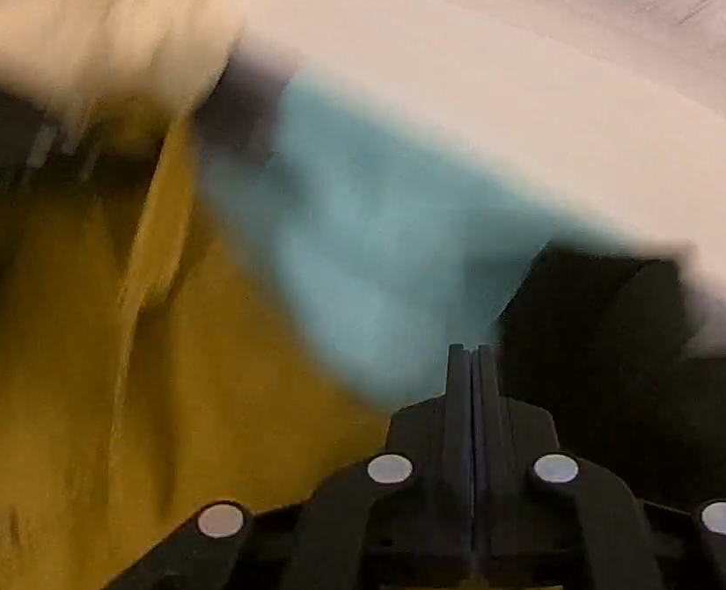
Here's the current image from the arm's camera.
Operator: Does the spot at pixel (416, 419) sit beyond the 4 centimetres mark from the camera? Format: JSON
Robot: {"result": true}
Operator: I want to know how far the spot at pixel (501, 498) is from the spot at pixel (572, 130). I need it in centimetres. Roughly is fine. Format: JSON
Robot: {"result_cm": 21}
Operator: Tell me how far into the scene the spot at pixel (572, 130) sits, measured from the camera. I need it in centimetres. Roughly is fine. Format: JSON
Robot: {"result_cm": 24}
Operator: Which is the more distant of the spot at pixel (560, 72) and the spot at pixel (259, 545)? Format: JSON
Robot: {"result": "spot at pixel (560, 72)"}
